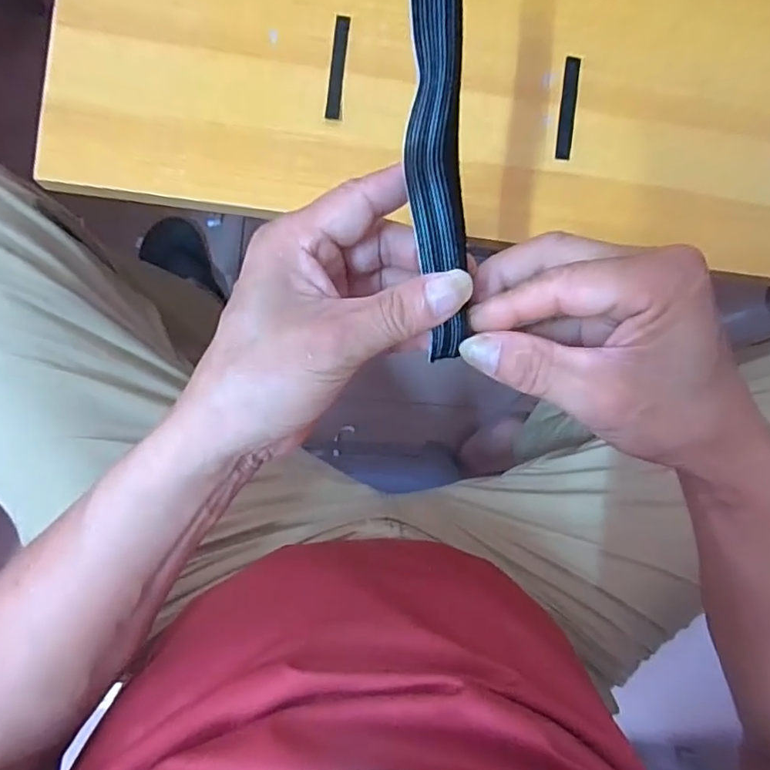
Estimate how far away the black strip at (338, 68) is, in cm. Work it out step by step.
Edge pixels: (343, 15), (332, 121)
Physical size ≈ 6.9 cm
Size in the image = √((343 - 332)² + (121 - 15)²) = 107 px
Focal length ≈ 540 px
Depth = focal length × physical size / size in the image = 540 × 6.9 / 107 = 34.8 cm
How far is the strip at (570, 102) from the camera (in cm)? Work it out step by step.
Edge pixels: (573, 56), (561, 161)
Physical size ≈ 7.2 cm
Size in the image = √((573 - 561)² + (161 - 56)²) = 106 px
Depth = focal length × physical size / size in the image = 540 × 7.2 / 106 = 36.7 cm
